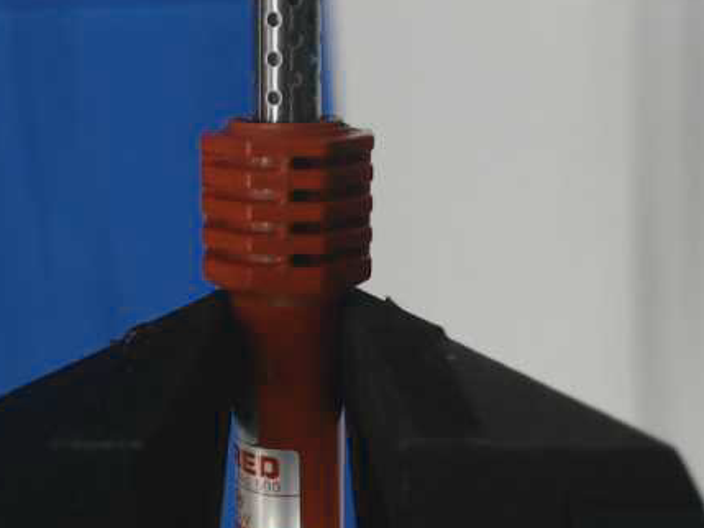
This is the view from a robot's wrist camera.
Estimate how far from the lens the soldering iron at (289, 230) is. [cm]
roughly 14.4 centimeters
Estimate how far from the lens the point at (498, 276) is. [cm]
roughly 33.2 centimeters
Estimate how far from the lens the point at (258, 281) is. [cm]
roughly 14.5 centimeters
Estimate how far from the lens the point at (294, 99) is. [cm]
roughly 14.8 centimeters
Estimate how far from the lens the point at (524, 348) is. [cm]
roughly 33.8 centimeters
Estimate how far from the lens the point at (214, 5) is. [cm]
roughly 31.7 centimeters
Tell me how far into the scene the point at (680, 209) sits, measured from the camera. [cm]
roughly 32.8 centimeters
